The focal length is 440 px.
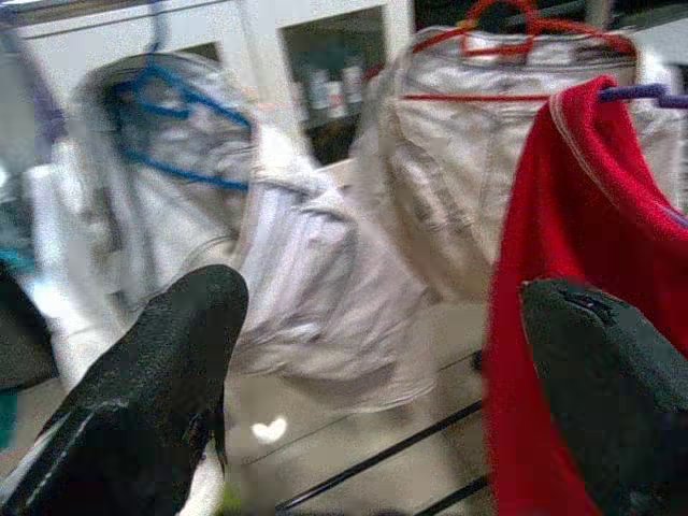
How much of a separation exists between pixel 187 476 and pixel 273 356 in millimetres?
340

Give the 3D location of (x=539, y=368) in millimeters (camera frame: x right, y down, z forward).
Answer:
(42, 24, 94)

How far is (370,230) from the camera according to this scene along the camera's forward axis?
1.203 feet

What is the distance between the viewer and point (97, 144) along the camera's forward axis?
367 millimetres

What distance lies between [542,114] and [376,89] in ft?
0.946

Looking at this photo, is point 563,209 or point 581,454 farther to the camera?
point 563,209

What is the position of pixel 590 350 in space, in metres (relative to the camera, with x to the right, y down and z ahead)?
(0.042, 0.016, 0.075)

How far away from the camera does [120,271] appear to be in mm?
388

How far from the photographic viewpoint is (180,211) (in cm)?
45.3

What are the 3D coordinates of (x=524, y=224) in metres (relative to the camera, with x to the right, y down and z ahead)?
(0.147, -0.027, 0.356)

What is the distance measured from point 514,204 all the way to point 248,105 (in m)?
0.236

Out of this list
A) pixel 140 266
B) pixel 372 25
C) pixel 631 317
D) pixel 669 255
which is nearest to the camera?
pixel 631 317

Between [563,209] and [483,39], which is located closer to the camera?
[563,209]

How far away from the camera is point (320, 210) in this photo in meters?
0.333

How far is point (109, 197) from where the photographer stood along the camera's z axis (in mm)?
372

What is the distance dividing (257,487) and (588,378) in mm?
948

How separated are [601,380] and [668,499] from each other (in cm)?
1.8

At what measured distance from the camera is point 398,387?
562 mm

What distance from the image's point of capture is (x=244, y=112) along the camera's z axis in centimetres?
36.8

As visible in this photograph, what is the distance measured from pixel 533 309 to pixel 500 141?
49.2 cm

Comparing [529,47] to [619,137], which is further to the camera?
[529,47]

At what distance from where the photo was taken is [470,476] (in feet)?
2.710

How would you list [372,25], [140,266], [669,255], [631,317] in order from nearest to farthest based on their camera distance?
[631,317]
[669,255]
[140,266]
[372,25]
